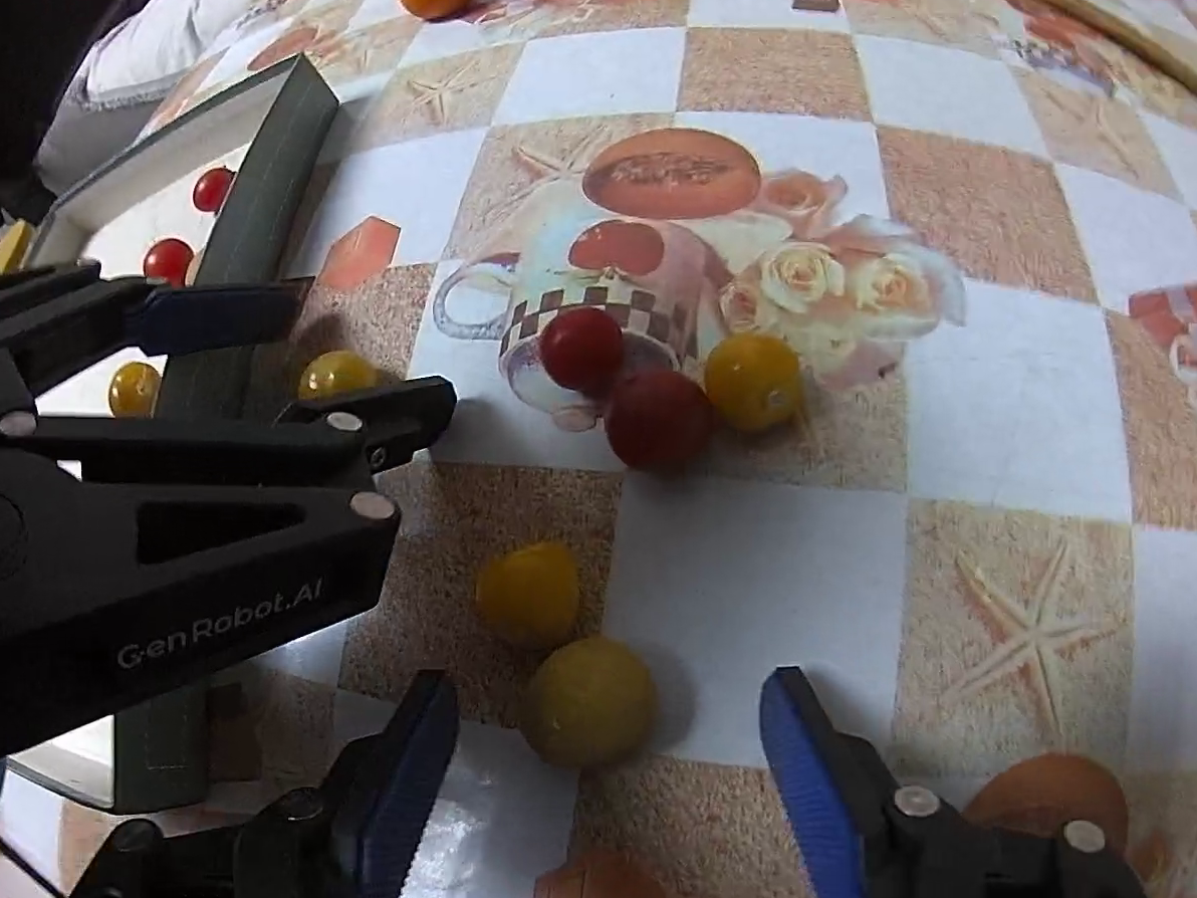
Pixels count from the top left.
**How far back from the lens is the yellow fruit at (529,595)?**
12.3 centimeters

**To grasp the yellow fruit at (529,595), what opening width is needed?**
2.2 centimeters

**Would you mind estimating how wide the red tomato at (579,346) is?**
1.9 centimeters

**Tell me the distance between the red tomato at (579,346) and the yellow fruit at (529,595).**
5.7 centimeters

